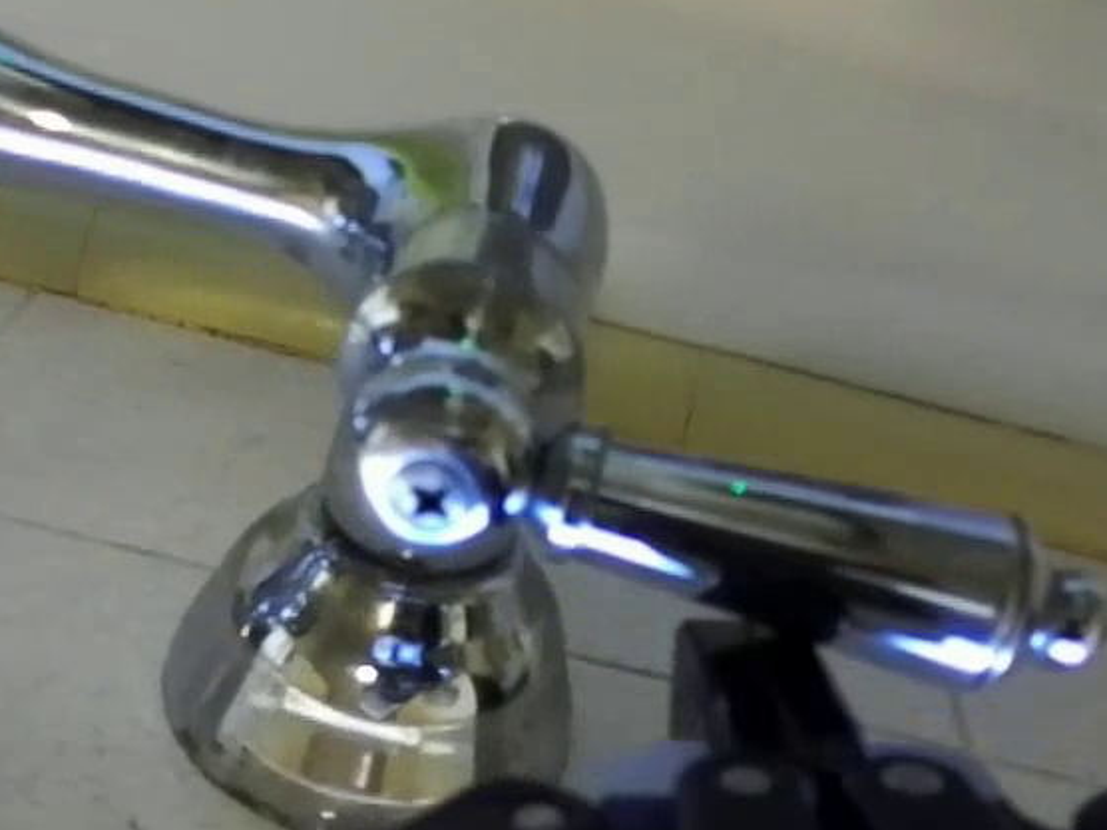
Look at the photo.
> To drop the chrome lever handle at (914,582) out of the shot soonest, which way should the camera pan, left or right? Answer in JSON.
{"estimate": "left"}
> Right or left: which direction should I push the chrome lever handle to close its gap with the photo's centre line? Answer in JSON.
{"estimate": "left"}
